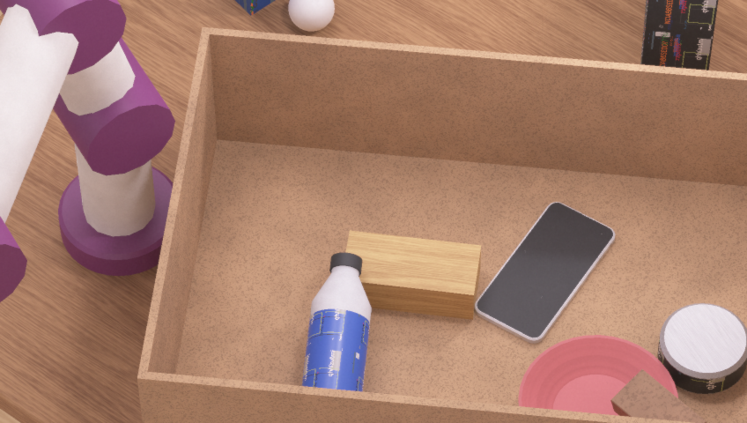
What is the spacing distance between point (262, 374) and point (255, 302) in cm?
8.2

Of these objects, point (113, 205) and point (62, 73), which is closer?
point (62, 73)

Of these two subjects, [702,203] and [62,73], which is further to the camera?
[702,203]

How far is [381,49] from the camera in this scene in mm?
2970

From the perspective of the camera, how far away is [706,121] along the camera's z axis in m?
3.003

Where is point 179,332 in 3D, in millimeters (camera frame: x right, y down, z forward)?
(-184, 114, 2954)

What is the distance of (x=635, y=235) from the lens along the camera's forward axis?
3046 mm

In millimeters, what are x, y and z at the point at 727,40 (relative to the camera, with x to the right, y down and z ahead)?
(361, -175, 3191)

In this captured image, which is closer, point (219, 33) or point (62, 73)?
point (62, 73)

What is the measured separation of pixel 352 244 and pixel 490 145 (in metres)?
0.185

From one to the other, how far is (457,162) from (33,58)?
22.37 inches

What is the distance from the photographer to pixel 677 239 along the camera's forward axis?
3043mm

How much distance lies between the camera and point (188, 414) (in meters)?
2.793

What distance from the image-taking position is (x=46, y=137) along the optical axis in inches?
122.91

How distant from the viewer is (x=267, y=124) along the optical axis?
3086 mm

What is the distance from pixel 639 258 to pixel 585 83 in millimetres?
185

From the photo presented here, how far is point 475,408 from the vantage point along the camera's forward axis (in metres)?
2.734
